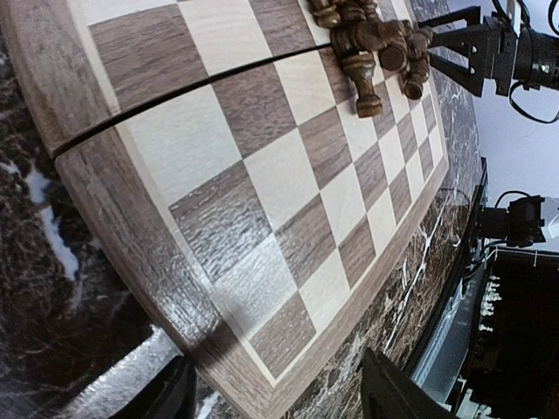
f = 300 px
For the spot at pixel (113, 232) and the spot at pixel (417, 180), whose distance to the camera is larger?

the spot at pixel (417, 180)

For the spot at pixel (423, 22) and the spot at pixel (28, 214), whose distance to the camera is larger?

the spot at pixel (423, 22)

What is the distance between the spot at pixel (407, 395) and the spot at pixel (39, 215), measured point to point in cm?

12.0 centimeters

